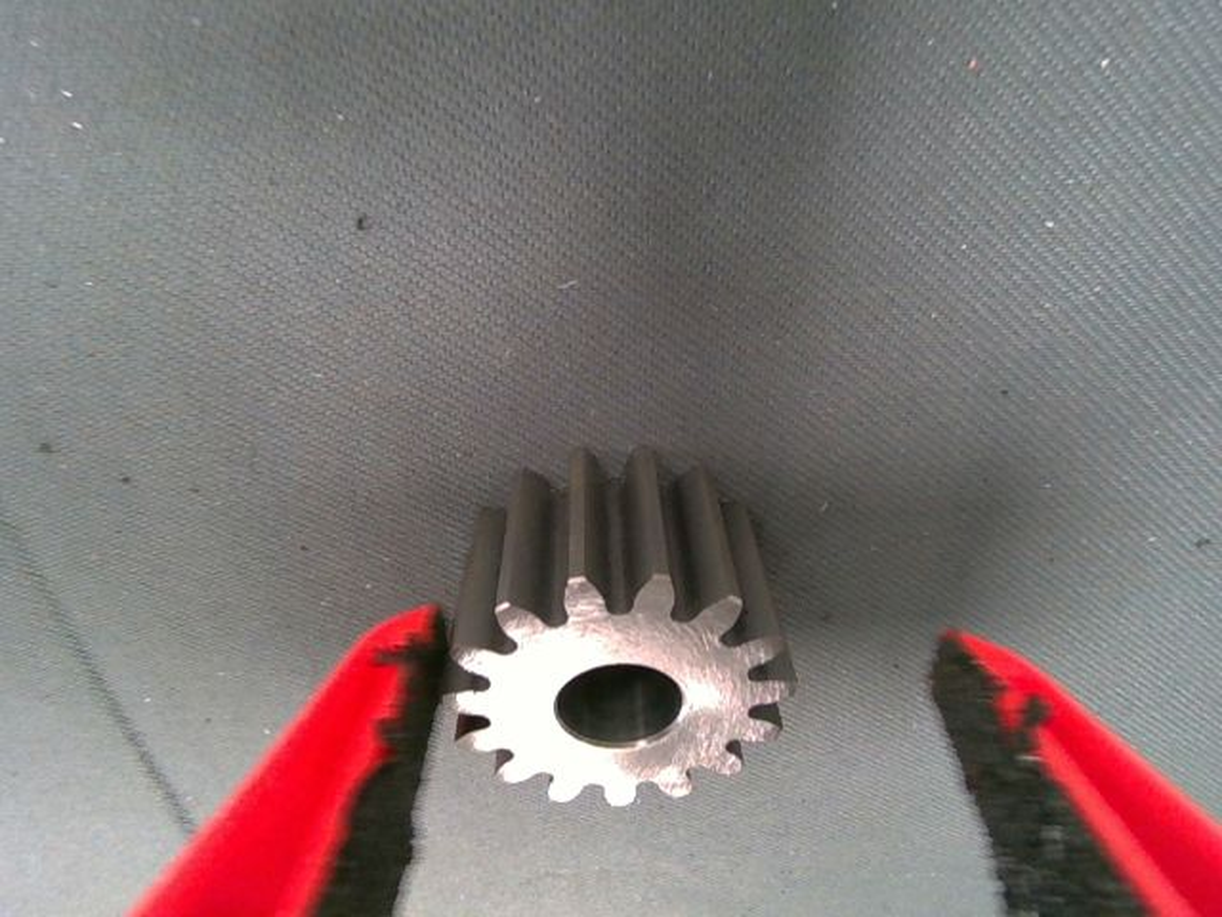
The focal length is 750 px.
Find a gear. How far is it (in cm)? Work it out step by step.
Pixel: (621, 654)
Opposite edges: (454, 639), (774, 615)
Size in pixels = √((774 - 454)² + (639 - 615)²) = 321 px
Real size ≈ 3.5 cm
Depth = focal length × real size / size in pixels = 750 × 3.5 / 321 = 8.2 cm
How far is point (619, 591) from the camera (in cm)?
8.0
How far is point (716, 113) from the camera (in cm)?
7.2
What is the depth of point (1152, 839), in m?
0.06
